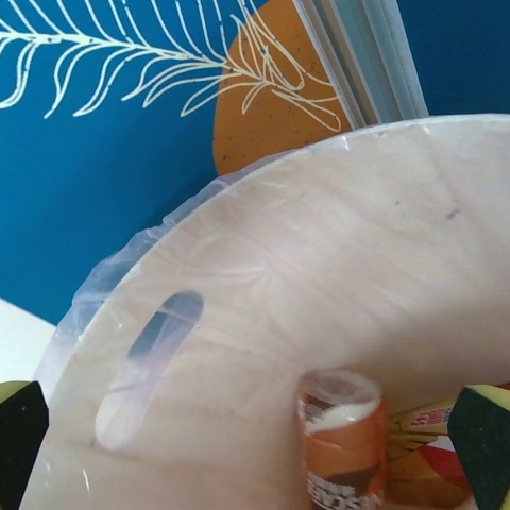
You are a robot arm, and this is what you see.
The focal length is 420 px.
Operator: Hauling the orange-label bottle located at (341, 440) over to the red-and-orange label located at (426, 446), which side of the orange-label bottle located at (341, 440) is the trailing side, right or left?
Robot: left
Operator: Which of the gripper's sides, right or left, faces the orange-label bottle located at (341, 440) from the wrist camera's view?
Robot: right
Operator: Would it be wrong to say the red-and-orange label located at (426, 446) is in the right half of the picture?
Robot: no
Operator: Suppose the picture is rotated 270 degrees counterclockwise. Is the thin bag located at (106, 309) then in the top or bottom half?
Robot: top
